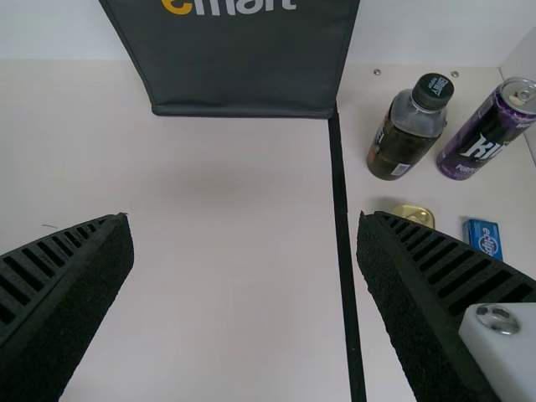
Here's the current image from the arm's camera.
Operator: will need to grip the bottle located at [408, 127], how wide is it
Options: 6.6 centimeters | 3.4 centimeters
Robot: 6.6 centimeters
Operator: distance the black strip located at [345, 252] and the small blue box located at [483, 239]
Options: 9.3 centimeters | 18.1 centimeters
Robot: 18.1 centimeters
